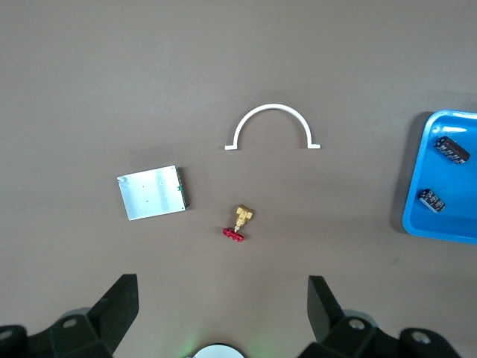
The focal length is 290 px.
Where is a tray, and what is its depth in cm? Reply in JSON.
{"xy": [446, 180], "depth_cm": 61.1}
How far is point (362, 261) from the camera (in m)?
0.656
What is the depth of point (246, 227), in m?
0.657
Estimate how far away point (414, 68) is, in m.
0.581
